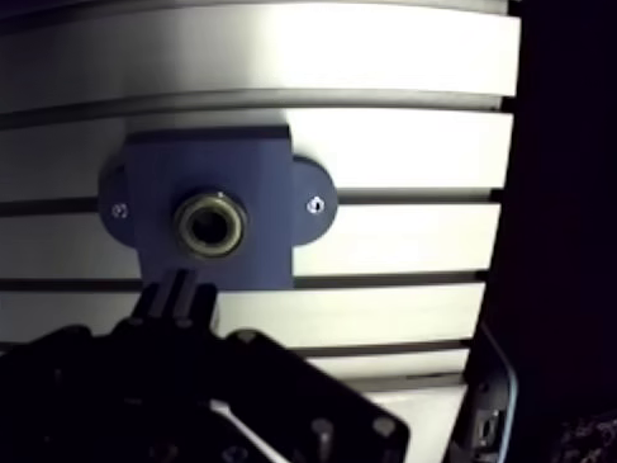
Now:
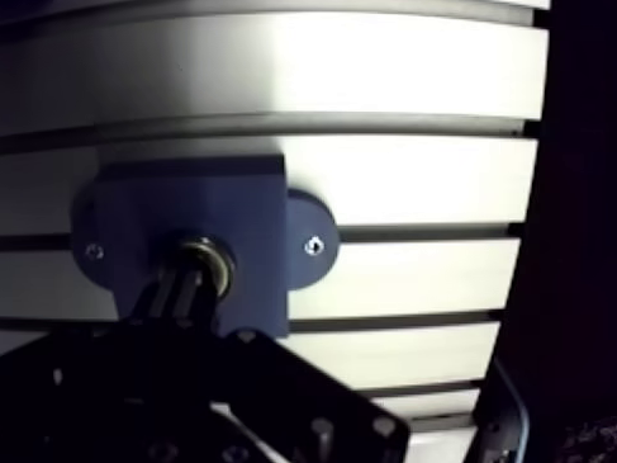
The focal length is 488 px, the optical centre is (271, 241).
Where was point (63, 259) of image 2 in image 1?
[90, 220]
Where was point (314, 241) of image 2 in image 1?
[316, 201]
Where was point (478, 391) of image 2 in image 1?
[467, 351]
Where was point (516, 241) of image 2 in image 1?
[497, 206]
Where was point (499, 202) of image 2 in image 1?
[480, 169]
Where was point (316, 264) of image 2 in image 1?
[317, 222]
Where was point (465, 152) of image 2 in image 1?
[448, 124]
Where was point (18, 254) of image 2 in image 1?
[46, 217]
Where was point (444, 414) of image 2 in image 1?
[435, 373]
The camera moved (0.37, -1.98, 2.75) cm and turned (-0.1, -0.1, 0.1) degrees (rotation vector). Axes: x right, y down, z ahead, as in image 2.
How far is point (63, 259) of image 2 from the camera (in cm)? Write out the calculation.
In image 1: (90, 220)
Lens distortion: too large to triangulate
Estimated depth ~ 22.1 cm
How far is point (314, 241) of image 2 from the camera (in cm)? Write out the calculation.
In image 1: (316, 201)
Lens distortion: small
Without the rotation = (316, 201) rotated by (0.1, 0.1, -0.1) degrees = (317, 200)
Parallax in y = 200 - 241 = -41 px
Pixels from centre = 200 - 241 = -41 px
Depth = (focal length * move down - pixels from centre * move ahead) / parallax = (488 * (-1.98) - (-41) * 2.75) / (-41) = (-966.24 - (-112.75)) / (-41) = -853.49 / (-41) = 20.8 cm
